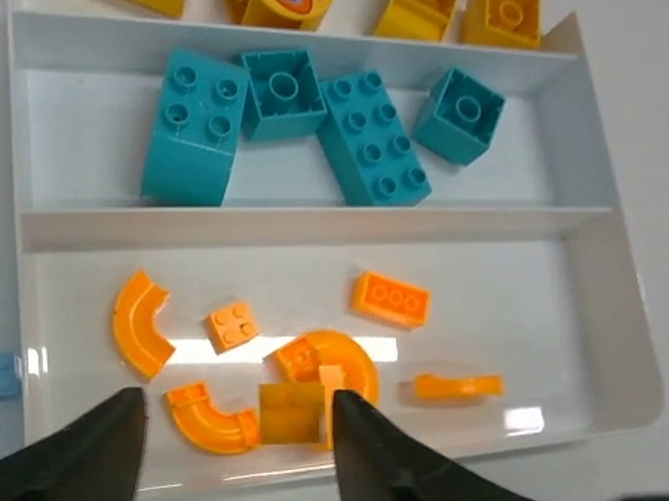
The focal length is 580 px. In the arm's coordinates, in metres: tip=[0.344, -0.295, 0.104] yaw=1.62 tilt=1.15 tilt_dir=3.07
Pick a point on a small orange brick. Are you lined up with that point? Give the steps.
Small orange brick: at (230, 323)
Spot straight below the gripper: (201, 430)
Offset right in the picture ≈ 0.010 m
Offset up in the picture ≈ 0.042 m
Picture right, in the arm's axes = (cos(yaw), sin(yaw)) = (cos(1.62), sin(1.62)) = (-0.049, 0.999)
Picture up, in the arm's axes = (-sin(yaw), cos(yaw)) = (-0.999, -0.049)
Move = offset right · picture right + offset up · picture up = 0.010 · (-0.049, 0.999) + 0.042 · (-0.999, -0.049) = (-0.042, 0.008) m
Target = tip + move = (0.344, -0.295) + (-0.042, 0.008) = (0.302, -0.287) m
Distance to move = √((-0.042)² + 0.008²) = 0.043 m
Lined up (within 0.02 m)? 0.043 ≥ 0.02, so no
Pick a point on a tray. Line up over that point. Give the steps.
Tray: at (518, 240)
Spot straight below the gripper: (201, 430)
Offset right in the picture ≈ 0.156 m
Offset up in the picture ≈ 0.095 m
Picture right, in the arm's axes = (cos(yaw), sin(yaw)) = (cos(1.62), sin(1.62)) = (-0.049, 0.999)
Picture up, in the arm's axes = (-sin(yaw), cos(yaw)) = (-0.999, -0.049)
Move = offset right · picture right + offset up · picture up = 0.156 · (-0.049, 0.999) + 0.095 · (-0.999, -0.049) = (-0.103, 0.151) m
Target = tip + move = (0.344, -0.295) + (-0.103, 0.151) = (0.241, -0.144) m
Distance to move = √((-0.103)² + 0.151²) = 0.183 m
Already lined up (within 0.02 m)? 0.183 ≥ 0.02, so no
